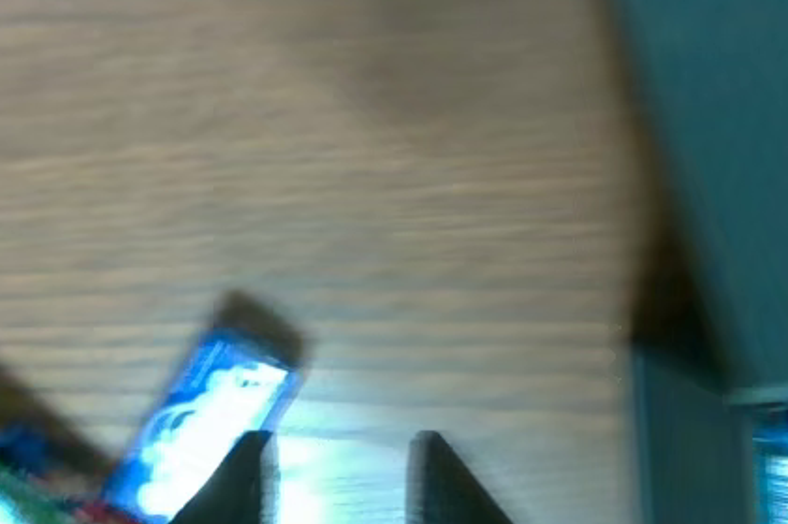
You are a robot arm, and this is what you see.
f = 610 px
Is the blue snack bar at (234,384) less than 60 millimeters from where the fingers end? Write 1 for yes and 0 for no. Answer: 0
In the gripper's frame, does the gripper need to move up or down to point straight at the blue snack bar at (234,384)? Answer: down
